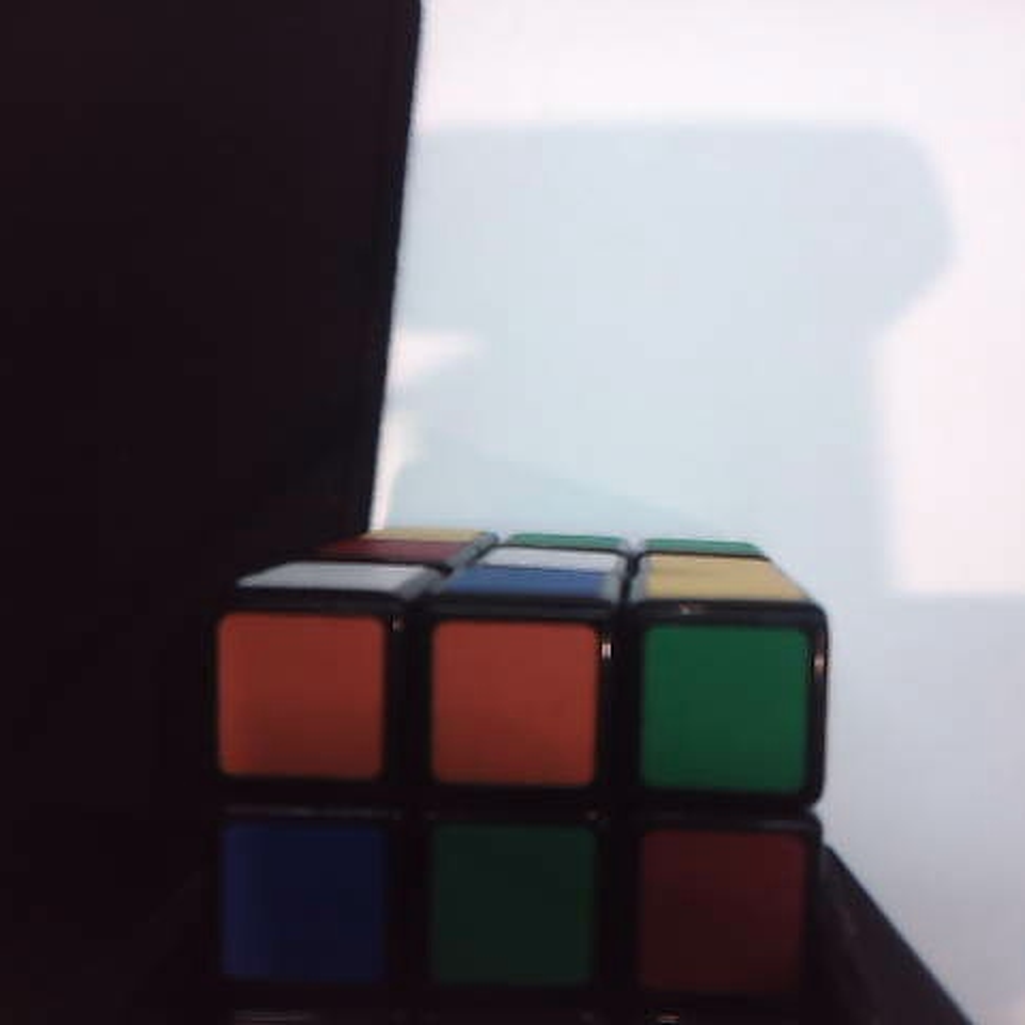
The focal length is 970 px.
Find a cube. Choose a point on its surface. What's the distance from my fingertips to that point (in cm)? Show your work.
Where the fingertips would meet: pixel (532, 887), depth ≈ 9.6 cm
Cube: pixel (727, 656), depth ≈ 9.0 cm
Ahead = object depth - fingertip depth = 9.0 - 9.6 = -0.6 cm
Right of the fingertips ≈ 1.9 cm
Down from the fingertips ≈ -2.3 cm
Distance = sqrt(ahead^2 + right^2 + down^2) = sqrt((-0.6)^2 + 1.9^2 + (-2.3)^2) = 3.0 cm
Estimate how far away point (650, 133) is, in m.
0.142
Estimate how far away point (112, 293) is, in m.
0.140
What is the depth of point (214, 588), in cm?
14.3
